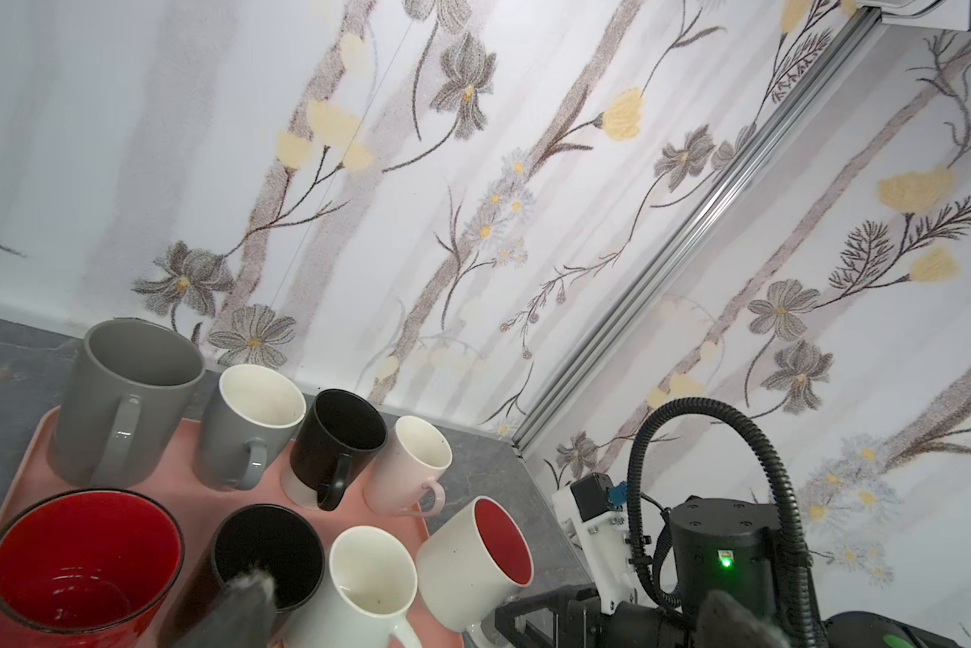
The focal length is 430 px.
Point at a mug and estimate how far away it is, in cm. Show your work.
Location: (342, 629)
Endpoints: (317, 590), (421, 645)
Size in the image = √((421 − 317)² + (645 − 590)²) = 118 px
Actual size ≈ 9.4 cm
Depth = focal length × actual size ÷ size in the image = 430 × 9.4 ÷ 118 = 34.3 cm
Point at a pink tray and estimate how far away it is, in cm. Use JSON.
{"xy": [201, 505], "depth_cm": 40.4}
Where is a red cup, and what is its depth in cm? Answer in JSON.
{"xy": [81, 569], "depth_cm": 29.3}
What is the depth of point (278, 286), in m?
0.57
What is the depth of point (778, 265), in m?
0.72
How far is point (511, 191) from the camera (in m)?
0.65
